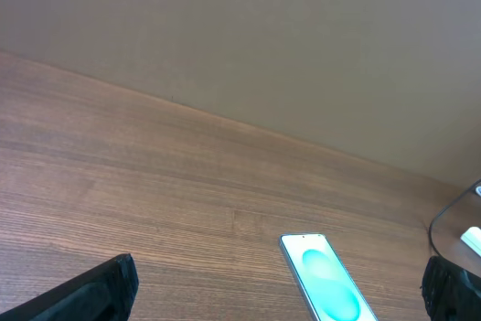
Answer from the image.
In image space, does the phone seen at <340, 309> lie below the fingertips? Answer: Yes.
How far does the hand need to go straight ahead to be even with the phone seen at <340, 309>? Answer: Approximately 14.0 cm.
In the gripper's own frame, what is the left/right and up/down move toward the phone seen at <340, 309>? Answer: 5.9 cm to the right, then 19.8 cm down.
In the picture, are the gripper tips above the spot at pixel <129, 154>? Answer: No.
